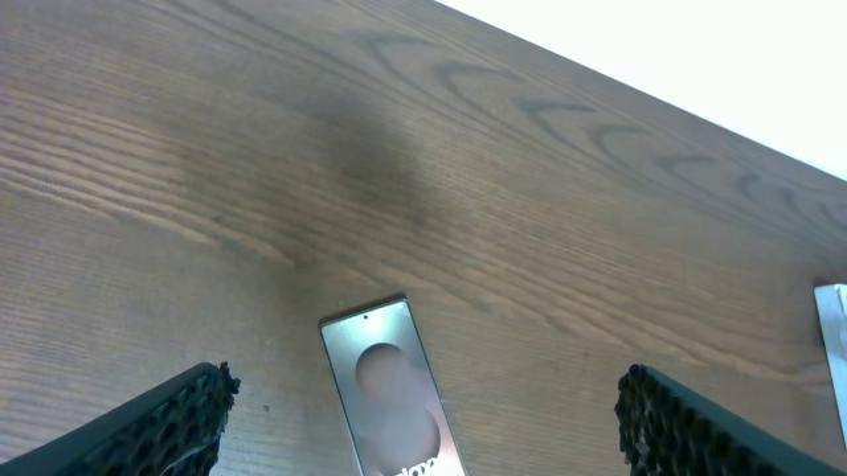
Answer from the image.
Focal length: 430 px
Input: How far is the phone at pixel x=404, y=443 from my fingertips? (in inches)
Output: 10.7 inches.
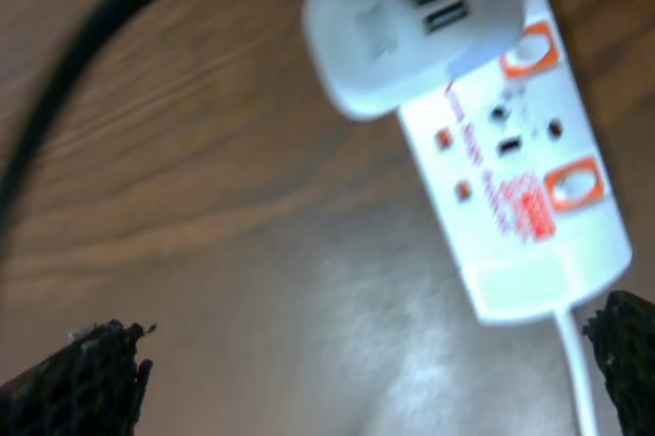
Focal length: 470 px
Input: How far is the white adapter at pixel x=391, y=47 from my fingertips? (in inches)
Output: 3.7 inches.
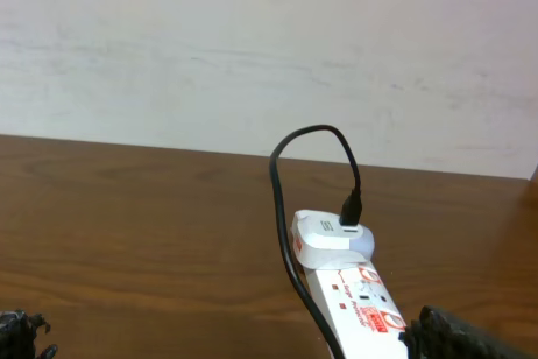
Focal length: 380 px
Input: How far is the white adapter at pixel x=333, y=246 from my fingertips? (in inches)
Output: 10.5 inches.
